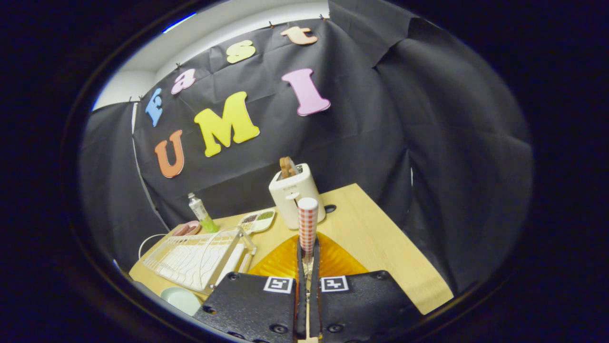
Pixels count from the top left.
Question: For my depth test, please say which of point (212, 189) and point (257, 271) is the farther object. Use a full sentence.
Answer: For point (212, 189) versus point (257, 271), the deeper object is point (212, 189).

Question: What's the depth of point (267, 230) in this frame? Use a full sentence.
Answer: Point (267, 230) sits 45.1 centimetres from the camera.

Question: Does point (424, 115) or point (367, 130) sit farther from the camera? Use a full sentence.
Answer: Of the two, point (424, 115) and point (367, 130), the farther is point (367, 130).

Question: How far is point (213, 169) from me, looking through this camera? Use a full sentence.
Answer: Along the camera's viewing axis, point (213, 169) is 70.4 centimetres out.

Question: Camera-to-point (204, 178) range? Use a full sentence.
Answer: The camera is separated from point (204, 178) by 70.8 centimetres.

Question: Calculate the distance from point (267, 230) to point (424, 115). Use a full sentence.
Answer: Taking depth into account, point (267, 230) and point (424, 115) are 79.6 centimetres apart.

